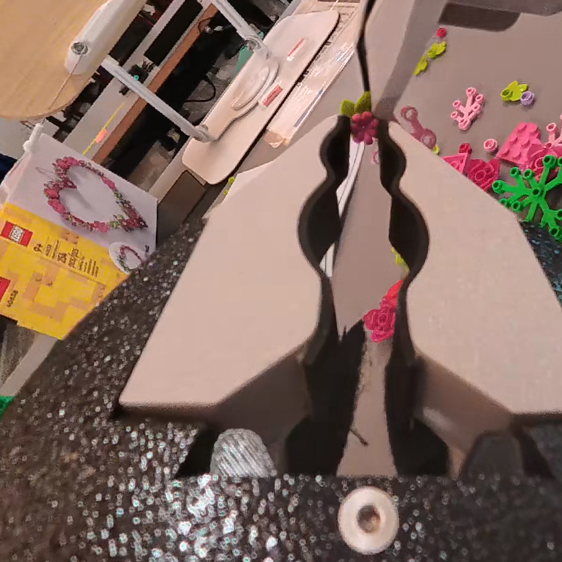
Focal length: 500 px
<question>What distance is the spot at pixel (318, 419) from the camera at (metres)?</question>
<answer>0.271 metres</answer>
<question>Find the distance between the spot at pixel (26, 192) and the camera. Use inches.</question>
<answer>18.3 inches</answer>
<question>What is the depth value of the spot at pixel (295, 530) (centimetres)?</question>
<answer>5.6 centimetres</answer>
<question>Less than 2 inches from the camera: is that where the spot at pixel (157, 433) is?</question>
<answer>nope</answer>
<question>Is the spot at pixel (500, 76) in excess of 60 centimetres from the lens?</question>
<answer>nope</answer>
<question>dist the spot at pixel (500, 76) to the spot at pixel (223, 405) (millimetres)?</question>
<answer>276 millimetres</answer>
